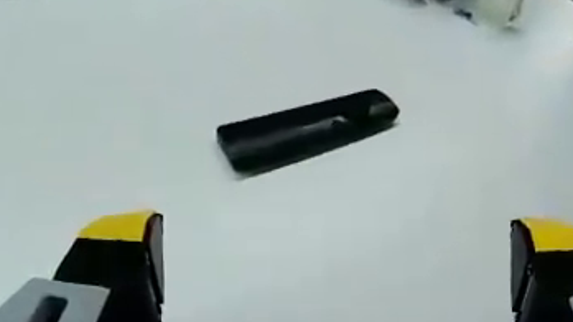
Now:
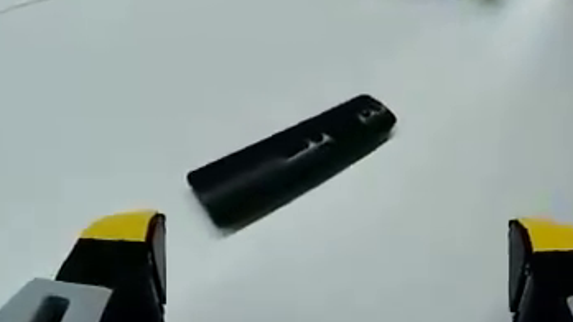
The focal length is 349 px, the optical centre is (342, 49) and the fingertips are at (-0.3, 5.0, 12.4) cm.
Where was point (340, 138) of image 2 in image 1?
[349, 119]
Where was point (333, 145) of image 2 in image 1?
[343, 123]
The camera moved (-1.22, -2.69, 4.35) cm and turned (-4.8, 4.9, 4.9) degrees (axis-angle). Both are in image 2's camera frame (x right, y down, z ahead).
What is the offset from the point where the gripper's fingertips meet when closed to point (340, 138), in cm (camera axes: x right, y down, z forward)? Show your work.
Same point in image 1: (349, 119)
Lens distortion: small
Without the rotation = (349, 119) rotated by (4.8, -4.9, -4.9) degrees = (324, 90)
Shift in y = 90 - 138 = -48 px
Pixels from centre = 90 - 49 = 41 px
Depth = (focal length * move down - pixels from centre * move ahead) / shift = (349 * (-2.69) - 41 * 4.35) / (-48) = (-938.81 - 178.35) / (-48) = -1117.16 / (-48) = 23.3 cm
Right of the camera ~ -0.2 cm
Down from the camera ~ 6.1 cm
Offset = (right, down, depth) - fingertips = (-0.2, 6.1, 23.3) - (-0.3, 5.0, 12.4) = (0.1, 1.1, 10.9) cm
Between the fingers? no
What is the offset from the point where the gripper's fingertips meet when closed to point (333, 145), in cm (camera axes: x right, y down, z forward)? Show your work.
Same point in image 1: (343, 123)
Lens distortion: small
Without the rotation = (343, 123) rotated by (4.8, -4.9, -4.9) degrees = (318, 94)
Shift in y = 94 - 145 = -51 px
Pixels from centre = 94 - 49 = 45 px
Depth = (focal length * move down - pixels from centre * move ahead) / shift = (349 * (-2.69) - 45 * 4.35) / (-51) = (-938.81 - 195.75) / (-51) = -1134.56 / (-51) = 22.2 cm
Right of the camera = (x - centre x) * depth / focal length = (333 - 342) * 22.2 / 349 = -0.6 cm
Down from the camera = (y - centre y) * depth / focal length = (145 - 49) * 22.2 / 349 = 6.1 cm
Offset = (right, down, depth) - fingertips = (-0.6, 6.1, 22.2) - (-0.3, 5.0, 12.4) = (-0.3, 1.1, 9.8) cm
Between the fingers? no
